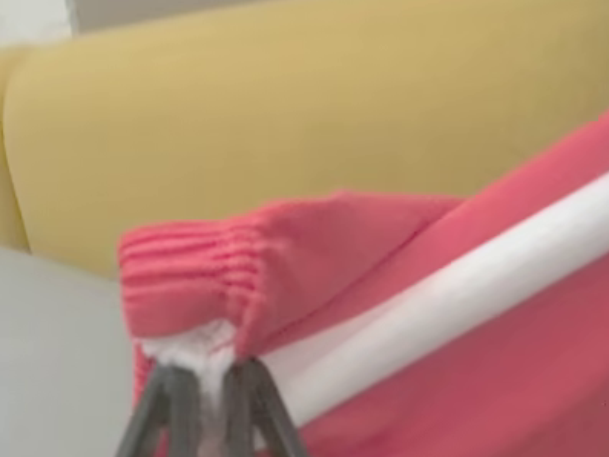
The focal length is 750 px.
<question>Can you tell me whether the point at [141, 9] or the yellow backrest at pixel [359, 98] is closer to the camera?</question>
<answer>the yellow backrest at pixel [359, 98]</answer>
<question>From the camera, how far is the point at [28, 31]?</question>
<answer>1.823 metres</answer>
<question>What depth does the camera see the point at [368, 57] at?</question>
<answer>0.733 metres</answer>
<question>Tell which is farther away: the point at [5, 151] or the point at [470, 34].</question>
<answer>the point at [5, 151]</answer>
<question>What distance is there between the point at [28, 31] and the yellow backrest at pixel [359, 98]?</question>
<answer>1.356 metres</answer>
